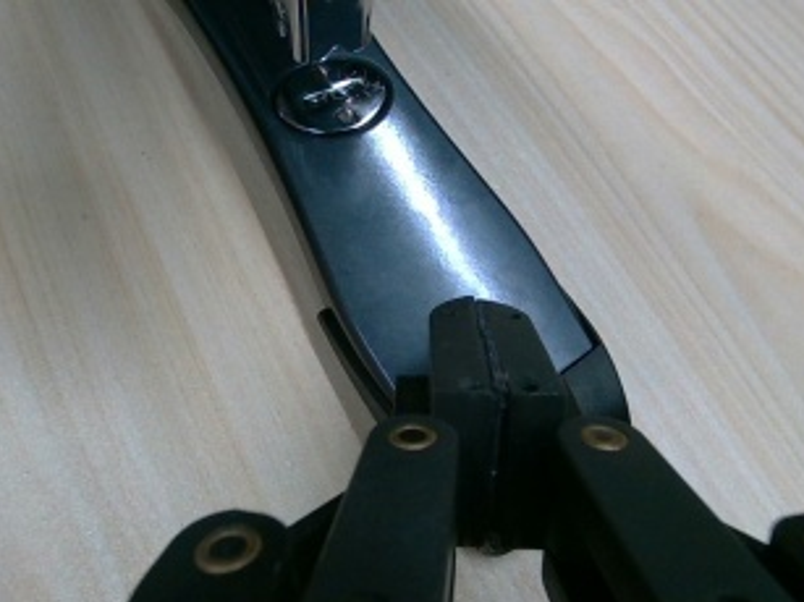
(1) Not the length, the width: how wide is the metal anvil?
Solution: 2.8 centimeters
